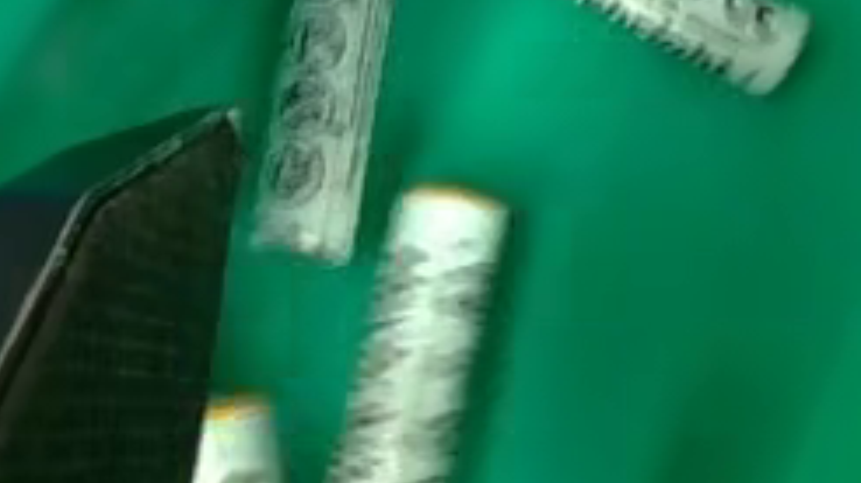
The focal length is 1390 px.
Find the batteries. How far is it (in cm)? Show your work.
Pixel: (411, 372)
Opposite edges: (359, 374), (468, 398)
Span in the image = √((468 - 359)² + (398 - 374)²) = 112 px
True span ≈ 1.5 cm
Depth = focal length × true span / span in the image = 1390 × 1.5 / 112 = 18.6 cm
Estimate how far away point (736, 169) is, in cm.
20.4
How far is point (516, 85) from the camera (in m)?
0.201
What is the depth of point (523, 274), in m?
0.193
